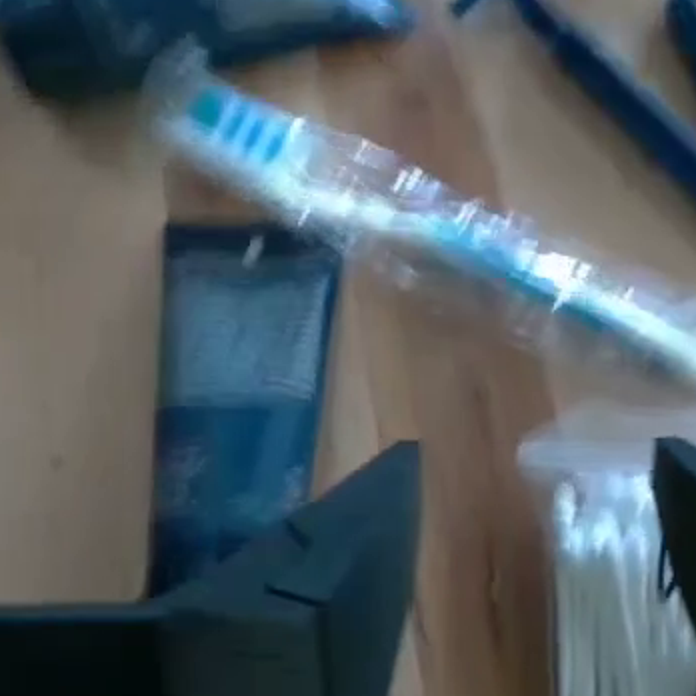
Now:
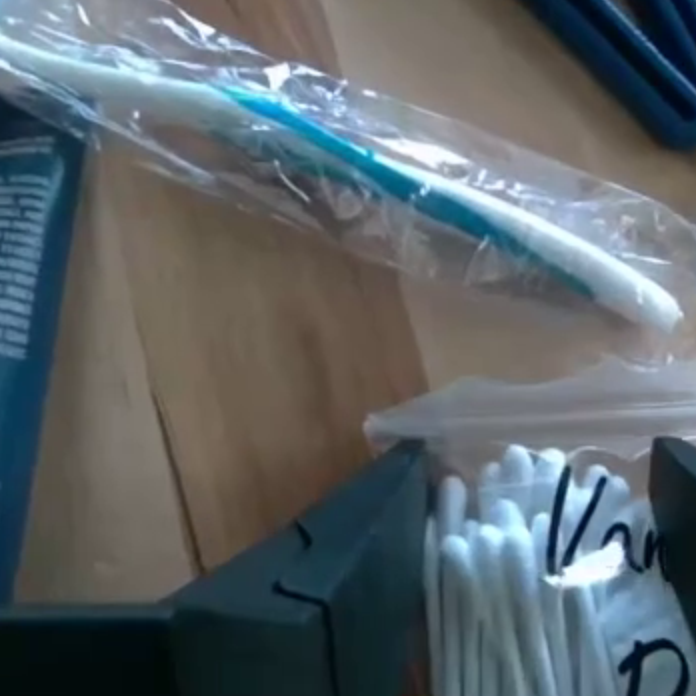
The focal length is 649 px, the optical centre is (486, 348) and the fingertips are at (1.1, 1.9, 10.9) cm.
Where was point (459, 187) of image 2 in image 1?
[585, 296]
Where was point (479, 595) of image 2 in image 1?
[582, 581]
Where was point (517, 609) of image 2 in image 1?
[610, 595]
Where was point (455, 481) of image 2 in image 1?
[568, 494]
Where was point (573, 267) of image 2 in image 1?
[663, 352]
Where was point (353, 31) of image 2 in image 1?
[515, 173]
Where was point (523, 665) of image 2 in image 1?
[614, 642]
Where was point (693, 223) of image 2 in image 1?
out of view
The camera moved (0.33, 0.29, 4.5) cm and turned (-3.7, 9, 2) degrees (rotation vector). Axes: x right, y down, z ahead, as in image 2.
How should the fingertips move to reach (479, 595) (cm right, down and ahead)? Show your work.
Same point in image 1: (582, 581)
Lens distortion: small
Corrected for the turn = (582, 581) rotated by (3.7, -9, -2) degrees = (486, 531)
Parallax in y = 531 - 595 = -64 px
Pixels from centre = 531 - 348 = 183 px
Depth = (focal length * move down - pixels from centre * move ahead) / parallax = (649 * 0.29 - 183 * 4.5) / (-64) = (188.21 - 823.5) / (-64) = -635.29 / (-64) = 9.9 cm
Right of the camera = (x - centre x) * depth / focal length = (479 - 486) * 9.9 / 649 = -0.1 cm
Down from the camera = (y - centre y) * depth / focal length = (595 - 348) * 9.9 / 649 = 3.8 cm
From the fingertips = (right, down, depth) - fingertips = (-0.1, 3.8, 9.9) - (1.1, 1.9, 10.9) = (-1.2, 1.9, -1.0) cm
Between the fingers? maybe
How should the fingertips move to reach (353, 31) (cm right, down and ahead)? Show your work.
Same point in image 1: (515, 173)
Lens distortion: small
Corrected for the turn = (515, 173) rotated by (3.7, -9, -2) degrees = (405, 127)
Parallax in y = 127 - 31 = 96 px
Pixels from centre = 127 - 348 = -221 px
Depth = (focal length * move down - pixels from centre * move ahead) / parallax = (649 * 0.29 - (-221) * 4.5) / 96 = (188.21 - (-994.5)) / 96 = 1182.71 / 96 = 12.3 cm
Right of the camera = (x - centre x) * depth / focal length = (353 - 486) * 12.3 / 649 = -2.5 cm
Down from the camera = (y - centre y) * depth / focal length = (31 - 348) * 12.3 / 649 = -6.0 cm
From the fingertips = (right, down, depth) - fingertips = (-2.5, -6.0, 12.3) - (1.1, 1.9, 10.9) = (-3.6, -7.9, 1.4) cm
Between the fingers? no
